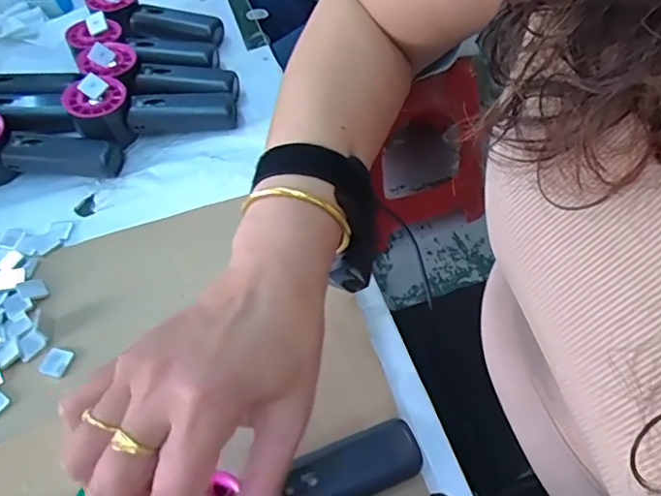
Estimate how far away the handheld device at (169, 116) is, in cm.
53.8
